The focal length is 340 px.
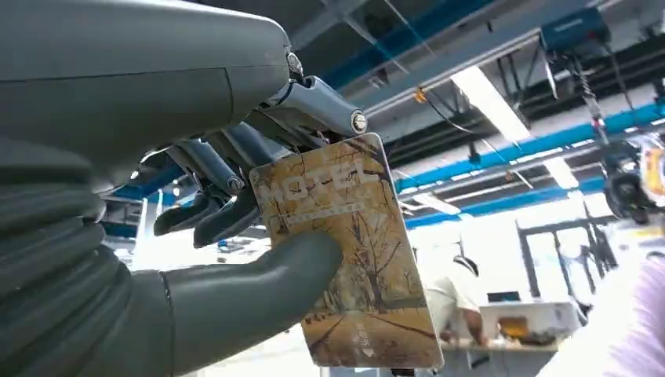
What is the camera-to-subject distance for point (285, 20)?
2.299 m

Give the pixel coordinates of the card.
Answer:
(349, 251)
